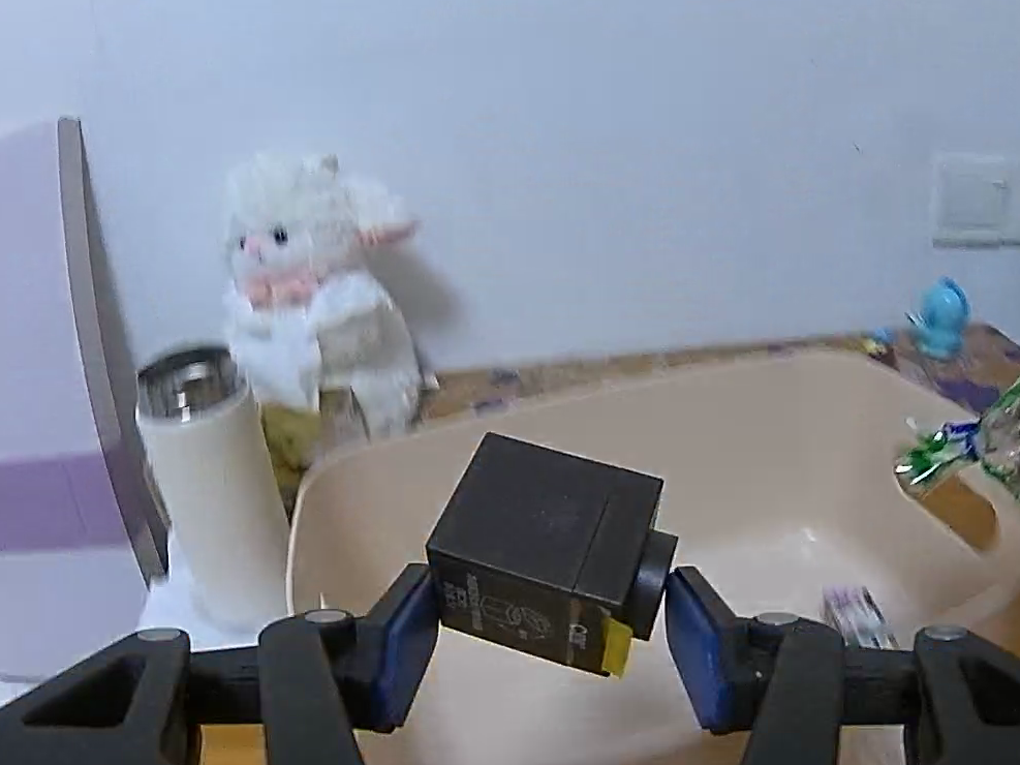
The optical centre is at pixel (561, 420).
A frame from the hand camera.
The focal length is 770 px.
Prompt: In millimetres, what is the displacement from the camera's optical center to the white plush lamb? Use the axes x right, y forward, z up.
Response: (-171, 526, 55)

